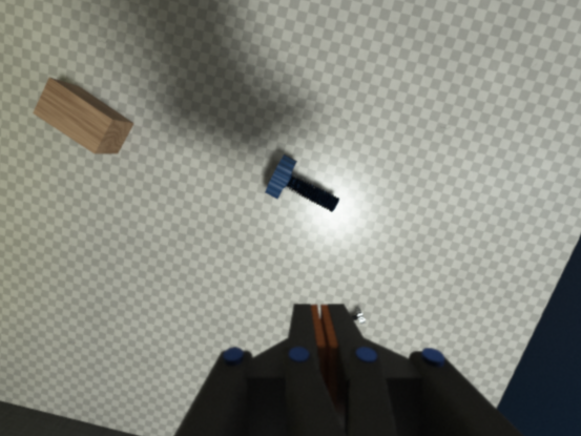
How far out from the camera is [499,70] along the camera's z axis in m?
0.306

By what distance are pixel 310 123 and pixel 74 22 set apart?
0.288m

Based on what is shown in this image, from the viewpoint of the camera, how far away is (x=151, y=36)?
0.306 m

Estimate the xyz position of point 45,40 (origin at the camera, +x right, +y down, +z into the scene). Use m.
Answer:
(-0.279, -0.203, 0.309)

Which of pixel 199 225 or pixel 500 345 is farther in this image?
pixel 500 345

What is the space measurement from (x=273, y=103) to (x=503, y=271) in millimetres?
346

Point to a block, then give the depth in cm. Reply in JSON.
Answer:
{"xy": [82, 117], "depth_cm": 28.9}

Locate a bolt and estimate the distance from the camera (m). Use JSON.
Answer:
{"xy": [298, 186], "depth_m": 0.312}

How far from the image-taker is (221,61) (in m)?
0.310

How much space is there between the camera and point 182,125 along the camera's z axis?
0.328 m

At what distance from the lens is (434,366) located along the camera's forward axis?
6.4cm

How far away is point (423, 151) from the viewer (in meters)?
0.328

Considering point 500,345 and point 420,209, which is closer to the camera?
point 420,209

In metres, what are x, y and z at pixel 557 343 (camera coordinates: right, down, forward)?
(0.472, 0.220, 0.521)

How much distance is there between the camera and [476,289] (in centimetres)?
36.5

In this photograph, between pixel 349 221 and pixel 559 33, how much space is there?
0.958 ft

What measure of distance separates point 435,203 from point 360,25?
0.709 ft

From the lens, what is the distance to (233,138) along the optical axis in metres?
0.329
